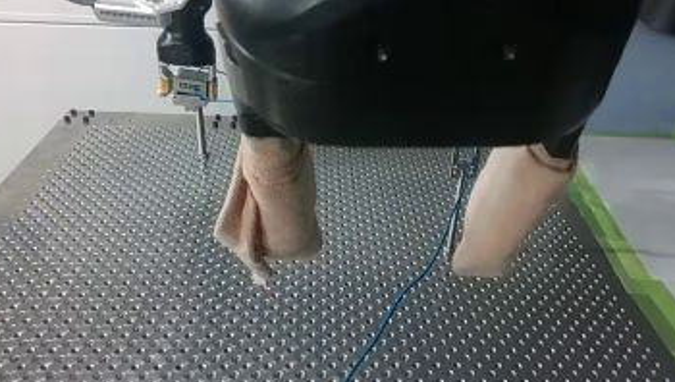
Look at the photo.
pixel [2, 93] z distance from camera (centimetres): 142.9
pixel [336, 203] z distance from camera (centimetres): 80.7
closer to viewer pixel [60, 319] vs pixel [137, 182]: pixel [60, 319]
camera-to-pixel [286, 348] distance (centimetres): 56.8
Euclidean pixel [137, 182]–pixel [60, 319] (centimetres): 28.2
pixel [199, 176] distance to camera (centimetres): 85.7
pixel [346, 245] distance to camera (centimetres): 71.9
